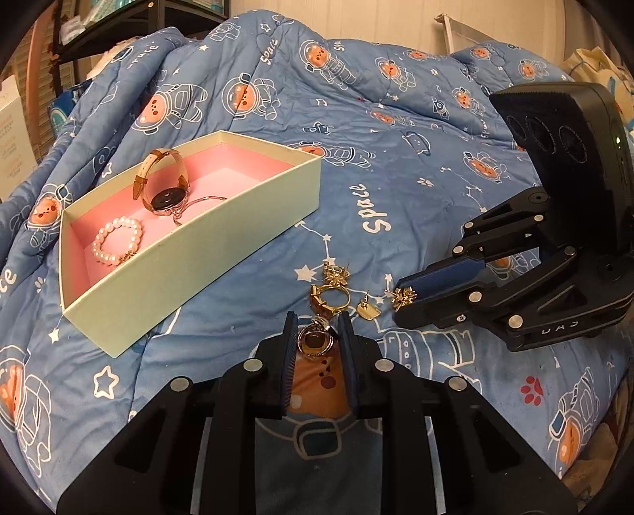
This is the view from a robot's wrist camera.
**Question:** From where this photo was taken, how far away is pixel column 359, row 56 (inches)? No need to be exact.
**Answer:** 16 inches

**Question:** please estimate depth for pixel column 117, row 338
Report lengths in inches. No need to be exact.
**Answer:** 4 inches

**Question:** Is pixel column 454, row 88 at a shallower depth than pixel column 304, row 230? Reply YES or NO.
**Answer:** NO

